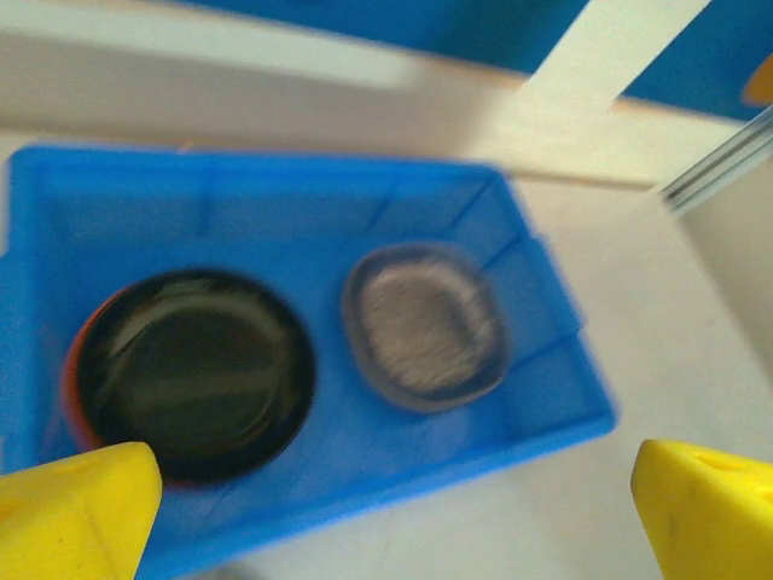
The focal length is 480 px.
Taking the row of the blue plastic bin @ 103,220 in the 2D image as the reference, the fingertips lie below it.
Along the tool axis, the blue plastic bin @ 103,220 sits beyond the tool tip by 0.240 metres.
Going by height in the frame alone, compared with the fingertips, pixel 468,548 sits lower.
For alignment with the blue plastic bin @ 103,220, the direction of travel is left.
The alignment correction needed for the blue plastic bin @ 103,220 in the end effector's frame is 0.197 metres to the left and 0.025 metres down.
